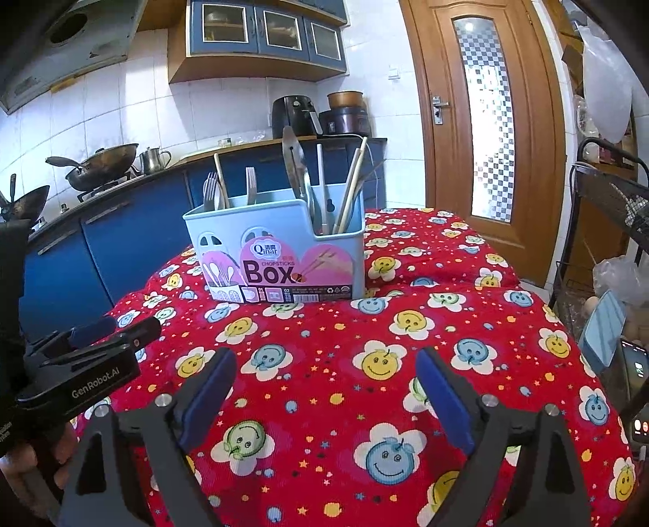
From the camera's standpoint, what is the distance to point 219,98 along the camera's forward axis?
40.04 inches

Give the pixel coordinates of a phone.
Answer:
[637,365]

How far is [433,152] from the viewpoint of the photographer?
4.037 ft

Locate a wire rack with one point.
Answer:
(609, 211)

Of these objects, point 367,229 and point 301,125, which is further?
point 301,125

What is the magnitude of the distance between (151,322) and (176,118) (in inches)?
51.13

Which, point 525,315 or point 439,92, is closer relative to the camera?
point 525,315

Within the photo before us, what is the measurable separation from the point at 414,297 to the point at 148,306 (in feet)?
1.110

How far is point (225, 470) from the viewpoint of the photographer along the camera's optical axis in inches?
4.18

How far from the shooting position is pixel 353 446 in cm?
11.7

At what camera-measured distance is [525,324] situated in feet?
0.556

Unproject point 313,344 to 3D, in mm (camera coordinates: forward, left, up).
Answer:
(198, 9, -51)

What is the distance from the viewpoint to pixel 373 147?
1.347 meters

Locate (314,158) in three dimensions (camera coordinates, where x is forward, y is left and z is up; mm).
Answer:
(1042, 51, 566)

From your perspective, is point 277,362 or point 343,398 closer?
point 343,398

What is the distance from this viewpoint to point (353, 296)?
253 mm

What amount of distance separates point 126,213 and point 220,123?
0.867 meters

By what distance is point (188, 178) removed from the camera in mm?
661

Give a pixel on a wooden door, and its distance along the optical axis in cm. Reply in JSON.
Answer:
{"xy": [486, 121], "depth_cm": 92.7}

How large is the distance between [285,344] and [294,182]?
0.162 metres
